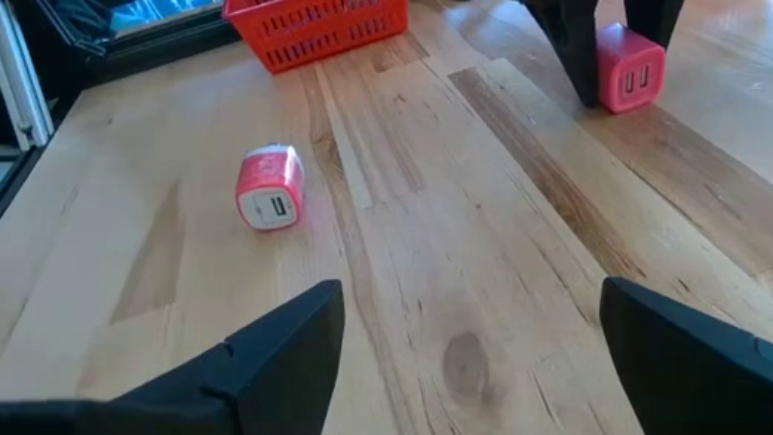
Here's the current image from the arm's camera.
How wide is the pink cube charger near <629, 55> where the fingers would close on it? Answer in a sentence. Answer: The pink cube charger near <629, 55> is approximately 0.033 metres in width.
